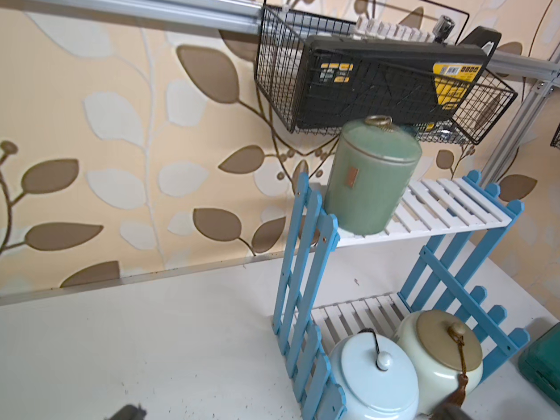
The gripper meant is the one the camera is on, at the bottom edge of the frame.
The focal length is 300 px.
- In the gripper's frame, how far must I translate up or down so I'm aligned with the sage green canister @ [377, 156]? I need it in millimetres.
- Go 38 millimetres up.
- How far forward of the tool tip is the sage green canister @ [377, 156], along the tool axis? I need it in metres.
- About 0.208 metres, forward only.
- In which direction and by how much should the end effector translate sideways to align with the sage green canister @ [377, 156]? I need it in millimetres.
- My estimate is 76 millimetres right.
